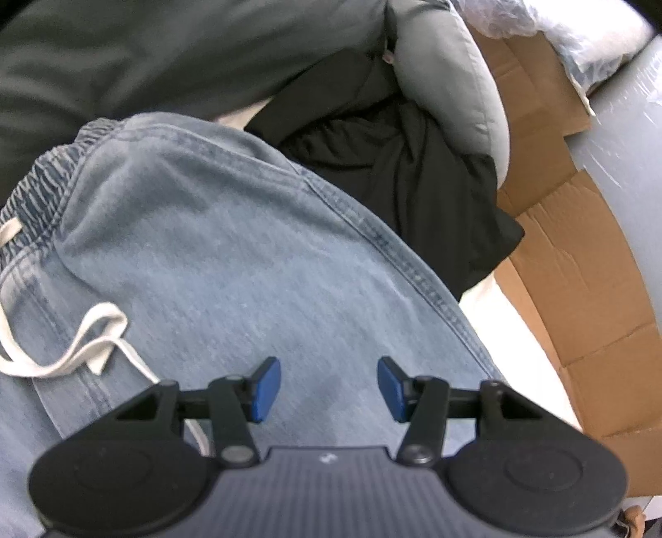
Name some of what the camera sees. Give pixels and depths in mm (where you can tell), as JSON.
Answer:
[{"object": "black garment", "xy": [406, 166], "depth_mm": 241}, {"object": "grey padded garment", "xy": [451, 83], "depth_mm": 216}, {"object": "light-blue denim trousers", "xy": [232, 265], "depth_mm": 196}, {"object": "dark green-grey cloth", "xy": [145, 54]}, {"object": "white sheet", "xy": [497, 315], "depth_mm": 367}]

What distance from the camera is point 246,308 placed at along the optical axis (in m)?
0.190

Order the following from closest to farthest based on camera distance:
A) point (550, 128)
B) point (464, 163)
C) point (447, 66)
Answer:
point (447, 66)
point (464, 163)
point (550, 128)

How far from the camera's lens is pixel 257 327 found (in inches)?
7.46

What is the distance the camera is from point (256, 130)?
21.9cm

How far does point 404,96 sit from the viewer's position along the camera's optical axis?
251 millimetres

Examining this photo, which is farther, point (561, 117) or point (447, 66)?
point (561, 117)

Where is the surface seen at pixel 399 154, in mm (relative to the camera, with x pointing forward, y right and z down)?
(244, 61, -115)

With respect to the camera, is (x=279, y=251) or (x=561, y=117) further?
(x=561, y=117)

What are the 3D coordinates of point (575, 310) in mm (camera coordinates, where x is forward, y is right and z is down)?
(435, 459, 42)

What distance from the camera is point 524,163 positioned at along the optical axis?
1.333 ft

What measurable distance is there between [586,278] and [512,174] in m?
0.229

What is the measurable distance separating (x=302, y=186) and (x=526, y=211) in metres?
0.437

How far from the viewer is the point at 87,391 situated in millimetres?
130

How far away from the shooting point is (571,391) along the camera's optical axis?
463 millimetres

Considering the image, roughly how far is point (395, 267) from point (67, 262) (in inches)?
9.78

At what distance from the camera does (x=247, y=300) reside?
0.192 meters

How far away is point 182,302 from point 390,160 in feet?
0.646
